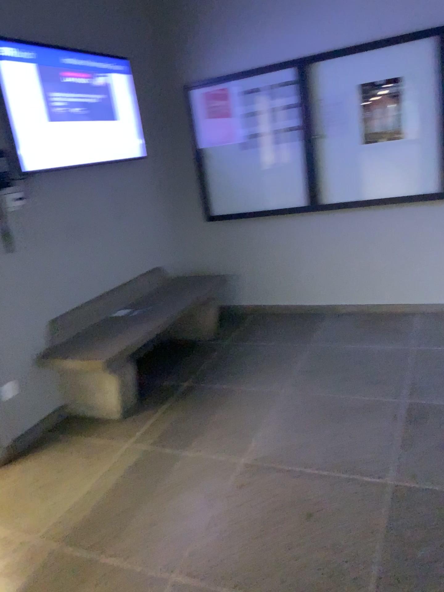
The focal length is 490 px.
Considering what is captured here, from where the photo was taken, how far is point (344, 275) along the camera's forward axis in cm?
402

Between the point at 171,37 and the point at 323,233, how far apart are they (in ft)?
6.81

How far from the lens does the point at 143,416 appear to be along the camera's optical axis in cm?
294

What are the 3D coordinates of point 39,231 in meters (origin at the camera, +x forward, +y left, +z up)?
(3.00, 1.11, 0.36)

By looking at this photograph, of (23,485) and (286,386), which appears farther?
(286,386)

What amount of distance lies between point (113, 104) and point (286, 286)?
2.01m

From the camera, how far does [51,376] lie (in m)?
3.00

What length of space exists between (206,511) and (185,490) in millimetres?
181

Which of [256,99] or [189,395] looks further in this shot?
[256,99]

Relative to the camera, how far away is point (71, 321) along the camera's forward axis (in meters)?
3.17

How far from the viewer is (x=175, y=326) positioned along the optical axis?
12.8ft

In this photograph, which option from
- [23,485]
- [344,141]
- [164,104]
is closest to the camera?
[23,485]

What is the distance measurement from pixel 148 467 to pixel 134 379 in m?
0.81

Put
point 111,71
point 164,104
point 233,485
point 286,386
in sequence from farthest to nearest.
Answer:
point 164,104 → point 111,71 → point 286,386 → point 233,485

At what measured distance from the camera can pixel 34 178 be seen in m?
3.03

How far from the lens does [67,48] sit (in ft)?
10.3

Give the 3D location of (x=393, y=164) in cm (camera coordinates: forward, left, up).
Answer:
(362, -127, 92)

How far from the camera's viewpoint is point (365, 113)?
3.56 meters

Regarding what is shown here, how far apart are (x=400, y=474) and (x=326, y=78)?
9.16ft

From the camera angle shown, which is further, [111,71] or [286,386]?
[111,71]

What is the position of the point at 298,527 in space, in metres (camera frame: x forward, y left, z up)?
(1.91, -0.30, -0.93)

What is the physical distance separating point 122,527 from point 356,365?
5.78 feet

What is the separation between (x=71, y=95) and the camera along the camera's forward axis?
124 inches
